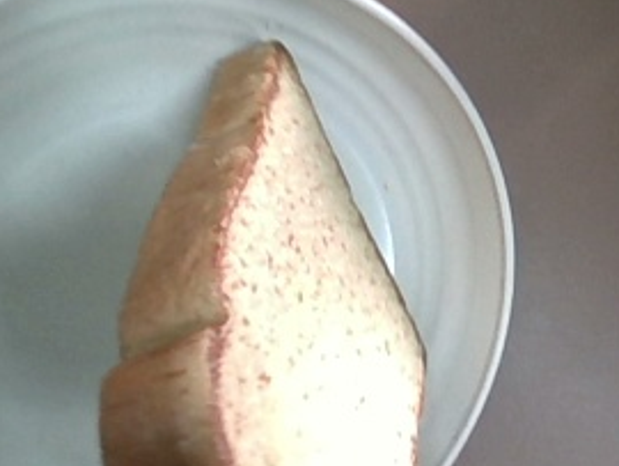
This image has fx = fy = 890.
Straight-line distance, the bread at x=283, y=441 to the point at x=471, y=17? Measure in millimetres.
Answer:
178 millimetres or so.
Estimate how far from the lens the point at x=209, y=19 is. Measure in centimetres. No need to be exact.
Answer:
Estimated at 24 centimetres.
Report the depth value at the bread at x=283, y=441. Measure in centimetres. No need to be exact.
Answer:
The bread at x=283, y=441 sits about 16 centimetres away.
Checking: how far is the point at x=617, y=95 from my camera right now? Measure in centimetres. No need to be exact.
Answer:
About 32 centimetres from the camera.
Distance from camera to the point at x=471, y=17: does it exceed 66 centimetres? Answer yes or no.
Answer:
No
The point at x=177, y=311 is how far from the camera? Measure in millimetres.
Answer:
Maybe 155 millimetres.
